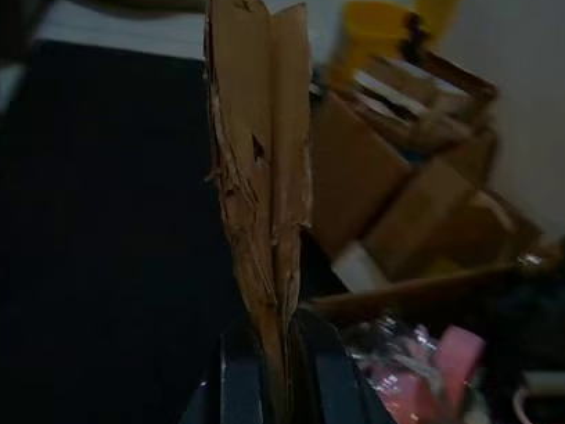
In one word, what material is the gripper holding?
Cardboard
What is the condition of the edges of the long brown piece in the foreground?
Torn and ragged
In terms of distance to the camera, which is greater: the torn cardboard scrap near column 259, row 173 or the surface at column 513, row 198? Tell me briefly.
That's the surface at column 513, row 198.
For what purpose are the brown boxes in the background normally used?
They are normally used for storing, packing or transporting goods.
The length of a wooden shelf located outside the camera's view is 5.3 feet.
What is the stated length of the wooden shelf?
The stated length of the wooden shelf is 5.3 feet.
